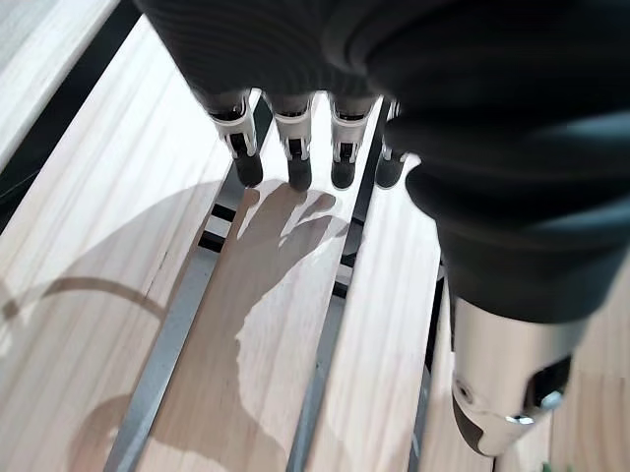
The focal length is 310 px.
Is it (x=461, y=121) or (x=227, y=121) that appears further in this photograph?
(x=227, y=121)

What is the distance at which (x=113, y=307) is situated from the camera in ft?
0.446

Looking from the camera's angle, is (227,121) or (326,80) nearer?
(326,80)

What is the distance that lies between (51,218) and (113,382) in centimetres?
7.6

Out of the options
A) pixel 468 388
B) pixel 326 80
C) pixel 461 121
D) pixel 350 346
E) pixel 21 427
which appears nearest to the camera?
pixel 461 121

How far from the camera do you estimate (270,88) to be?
8.0 cm

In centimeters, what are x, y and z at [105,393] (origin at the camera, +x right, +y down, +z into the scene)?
(-9.1, 5.9, 13.1)

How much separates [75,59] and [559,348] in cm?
22.8

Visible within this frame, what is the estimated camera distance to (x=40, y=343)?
0.124 m

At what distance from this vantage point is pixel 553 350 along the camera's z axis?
75 mm

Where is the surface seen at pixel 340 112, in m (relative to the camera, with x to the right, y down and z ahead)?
(0.008, -0.061, 0.132)

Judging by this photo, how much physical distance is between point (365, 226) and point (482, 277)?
0.471 feet

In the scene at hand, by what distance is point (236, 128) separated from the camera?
12.7cm

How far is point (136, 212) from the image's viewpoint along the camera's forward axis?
0.149 m

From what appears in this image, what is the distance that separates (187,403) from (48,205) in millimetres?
108

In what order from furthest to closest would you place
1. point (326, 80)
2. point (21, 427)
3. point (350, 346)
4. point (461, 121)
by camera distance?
point (350, 346) → point (21, 427) → point (326, 80) → point (461, 121)

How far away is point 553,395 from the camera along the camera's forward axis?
93mm

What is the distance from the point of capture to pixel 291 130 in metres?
0.142

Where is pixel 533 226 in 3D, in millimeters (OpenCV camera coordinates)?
(39, -5, 56)

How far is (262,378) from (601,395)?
0.891 ft

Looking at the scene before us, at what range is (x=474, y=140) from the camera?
5.2 cm

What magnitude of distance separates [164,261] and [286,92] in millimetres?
106
